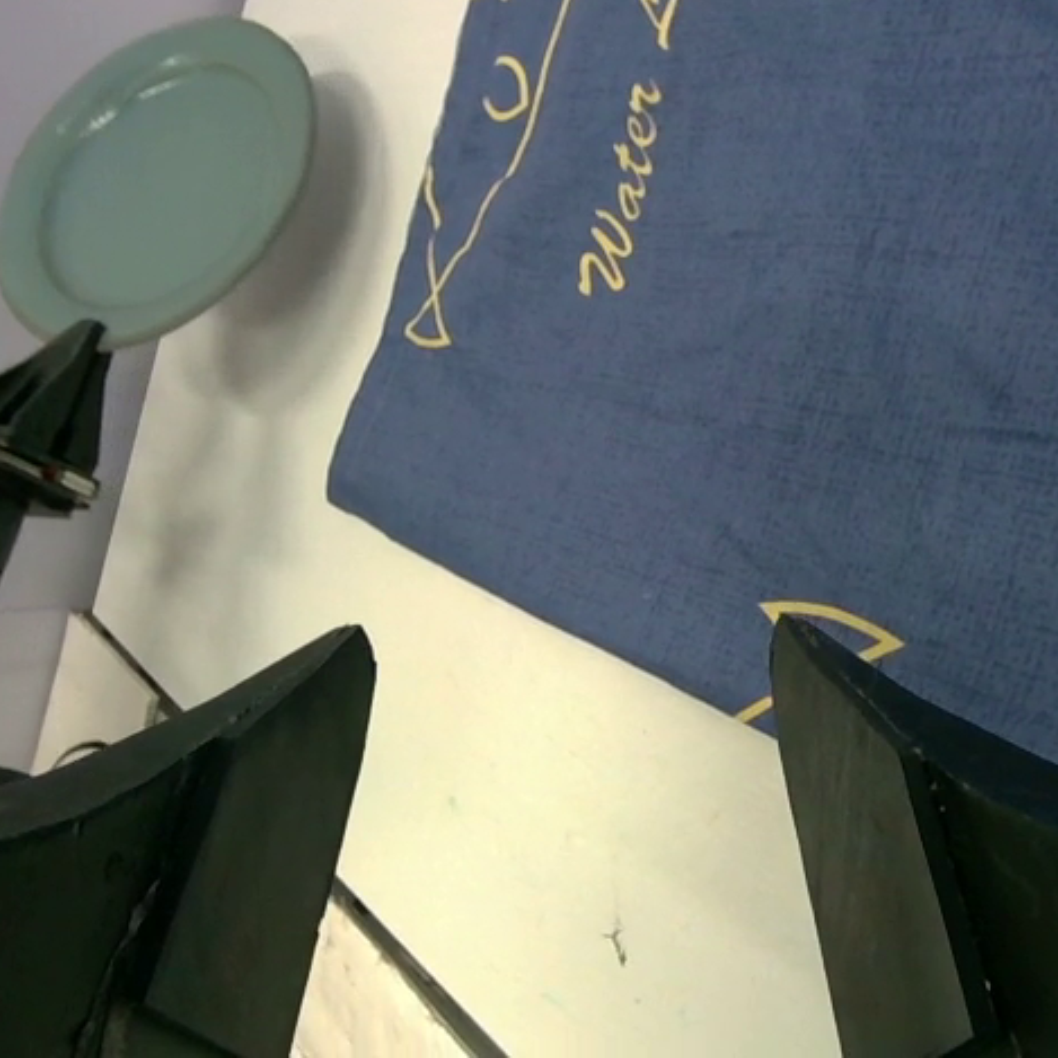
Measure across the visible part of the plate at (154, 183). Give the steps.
Real size ≈ 21.6 cm
Edge pixels: (19, 319), (290, 48)
Size in pixels = √((290 - 19)² + (319 - 48)²) = 383 px
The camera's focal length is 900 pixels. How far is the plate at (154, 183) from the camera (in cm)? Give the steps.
Depth = focal length × real size / size in pixels = 900 × 21.6 / 383 = 50.8 cm
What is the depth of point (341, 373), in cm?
50.5
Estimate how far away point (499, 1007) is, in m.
0.363
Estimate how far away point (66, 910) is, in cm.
6.5
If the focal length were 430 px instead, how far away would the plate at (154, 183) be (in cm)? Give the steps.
Depth = focal length × real size / size in pixels = 430 × 21.6 / 383 = 24.3 cm
